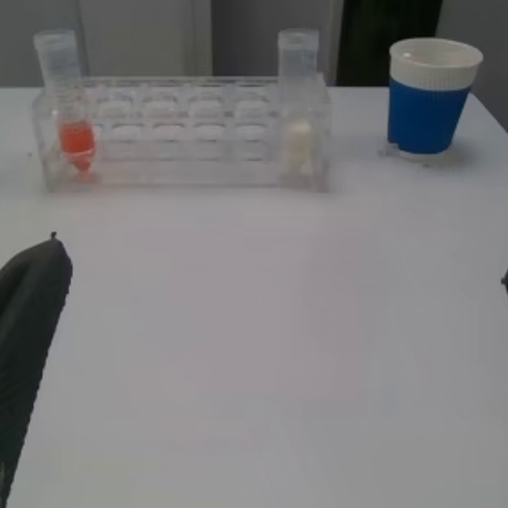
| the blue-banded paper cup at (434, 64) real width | 2.4 inches |
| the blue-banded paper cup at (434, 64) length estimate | 4.0 inches |
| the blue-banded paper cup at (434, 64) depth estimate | 20.0 inches |
